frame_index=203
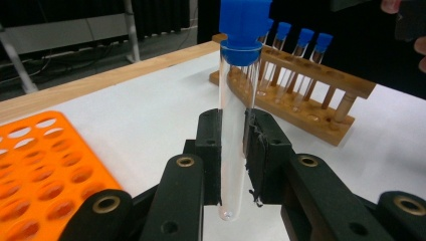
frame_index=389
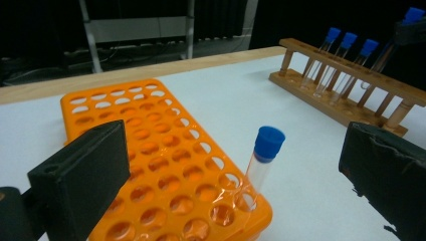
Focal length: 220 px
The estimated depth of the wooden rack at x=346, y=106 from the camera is 379 mm.
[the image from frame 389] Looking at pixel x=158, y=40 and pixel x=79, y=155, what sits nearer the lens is pixel x=79, y=155.
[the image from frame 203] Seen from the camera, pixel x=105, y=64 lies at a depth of 1784 mm.
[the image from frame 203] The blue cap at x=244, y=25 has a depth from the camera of 59 mm.
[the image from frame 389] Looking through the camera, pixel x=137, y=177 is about 185 mm away.
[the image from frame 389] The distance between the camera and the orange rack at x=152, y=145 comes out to 212 mm.
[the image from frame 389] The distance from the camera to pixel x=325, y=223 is 218 mm.
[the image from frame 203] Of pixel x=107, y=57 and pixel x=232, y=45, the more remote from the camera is pixel x=107, y=57.
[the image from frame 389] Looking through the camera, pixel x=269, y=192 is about 239 mm away.
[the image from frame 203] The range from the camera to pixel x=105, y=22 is 1539 mm.
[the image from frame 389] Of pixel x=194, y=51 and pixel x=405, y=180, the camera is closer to pixel x=405, y=180.
